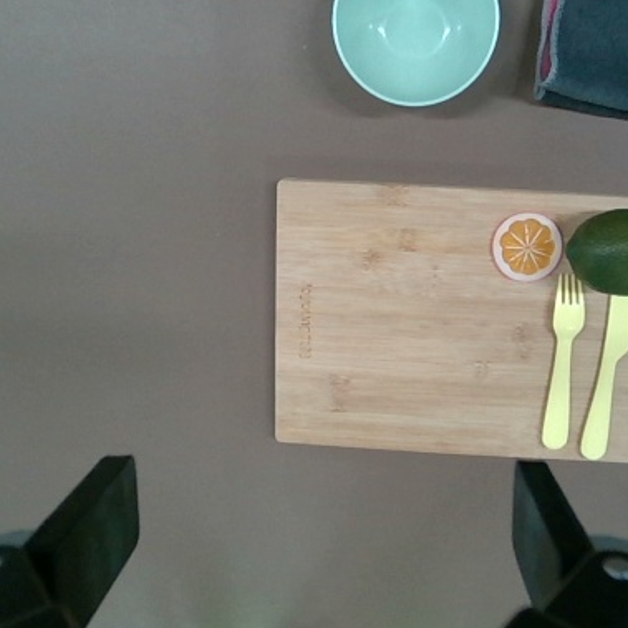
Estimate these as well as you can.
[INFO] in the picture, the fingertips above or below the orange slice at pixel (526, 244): below
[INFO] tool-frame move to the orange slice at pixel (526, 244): 14 cm right, 2 cm up, 36 cm forward
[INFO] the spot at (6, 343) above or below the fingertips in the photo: above
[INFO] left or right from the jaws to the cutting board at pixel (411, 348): right
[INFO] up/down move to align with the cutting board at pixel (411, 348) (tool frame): 8 cm down
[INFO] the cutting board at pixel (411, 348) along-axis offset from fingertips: 38 cm
